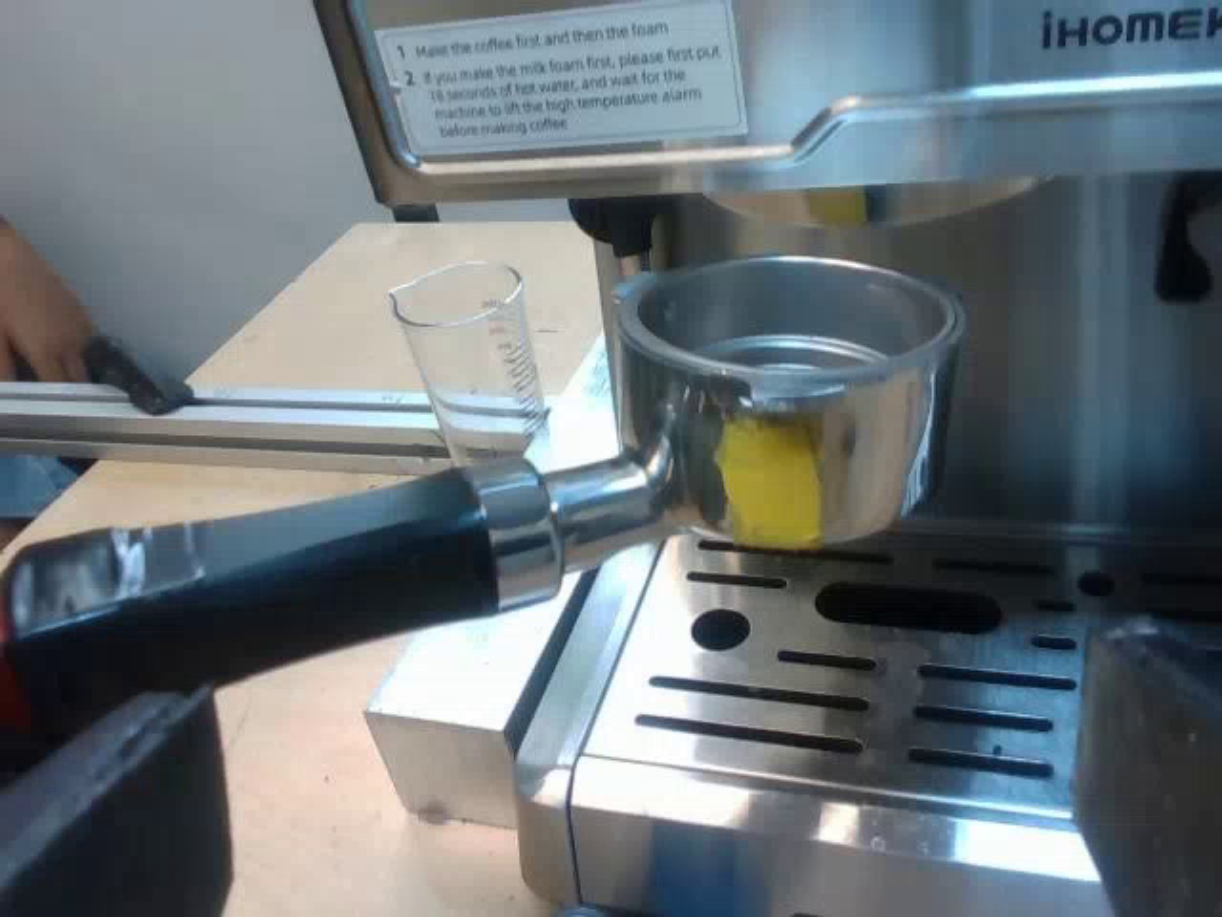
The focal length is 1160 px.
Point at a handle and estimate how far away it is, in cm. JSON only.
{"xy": [111, 612], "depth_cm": 16.9}
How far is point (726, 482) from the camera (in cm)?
18.8
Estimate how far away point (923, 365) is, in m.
0.183
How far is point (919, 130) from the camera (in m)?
0.204
